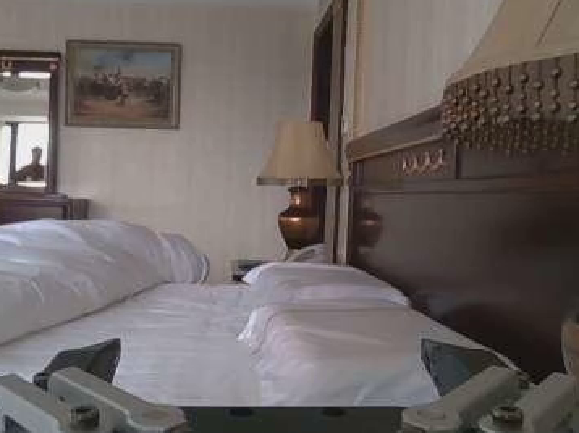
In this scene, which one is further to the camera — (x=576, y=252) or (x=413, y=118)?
(x=413, y=118)

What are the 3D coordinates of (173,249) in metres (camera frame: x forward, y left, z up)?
(2.398, 0.442, -0.126)

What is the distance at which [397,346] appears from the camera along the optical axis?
1110mm

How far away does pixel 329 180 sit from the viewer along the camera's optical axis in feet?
10.130

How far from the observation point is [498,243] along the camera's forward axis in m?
1.330

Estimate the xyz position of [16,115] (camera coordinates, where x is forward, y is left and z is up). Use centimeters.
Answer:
(423.3, 188.2, 70.0)

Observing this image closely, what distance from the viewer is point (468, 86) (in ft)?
1.639

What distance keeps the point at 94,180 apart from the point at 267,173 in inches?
67.90

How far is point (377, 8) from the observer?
8.633ft

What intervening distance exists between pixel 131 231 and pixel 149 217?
2.260 metres

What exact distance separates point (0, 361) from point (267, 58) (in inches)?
137.35

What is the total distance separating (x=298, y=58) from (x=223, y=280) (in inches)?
64.63

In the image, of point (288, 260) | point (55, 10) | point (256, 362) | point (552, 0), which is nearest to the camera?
point (552, 0)

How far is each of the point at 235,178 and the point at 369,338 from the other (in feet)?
11.029

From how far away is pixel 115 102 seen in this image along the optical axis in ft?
14.224

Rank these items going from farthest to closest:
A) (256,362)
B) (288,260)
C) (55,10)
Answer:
(55,10) → (288,260) → (256,362)

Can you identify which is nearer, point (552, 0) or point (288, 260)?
point (552, 0)

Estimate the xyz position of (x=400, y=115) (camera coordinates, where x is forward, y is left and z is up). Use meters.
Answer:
(2.226, -0.381, 0.352)

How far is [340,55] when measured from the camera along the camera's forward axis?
3381mm

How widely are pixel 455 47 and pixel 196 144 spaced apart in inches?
114.53

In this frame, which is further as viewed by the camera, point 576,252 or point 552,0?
point 576,252

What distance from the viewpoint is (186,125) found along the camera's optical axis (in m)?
4.401

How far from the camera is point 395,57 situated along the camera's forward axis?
7.656 feet
